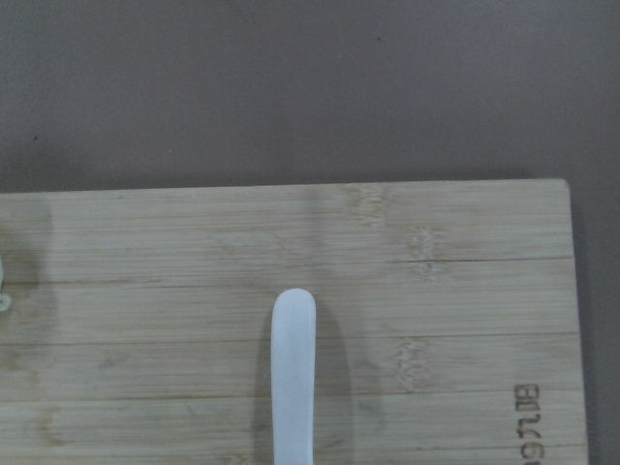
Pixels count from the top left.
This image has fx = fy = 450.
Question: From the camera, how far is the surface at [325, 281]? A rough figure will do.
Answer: 19 centimeters

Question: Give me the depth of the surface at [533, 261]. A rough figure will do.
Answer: 19 centimeters

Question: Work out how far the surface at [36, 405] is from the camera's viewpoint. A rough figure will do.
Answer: 18 centimeters

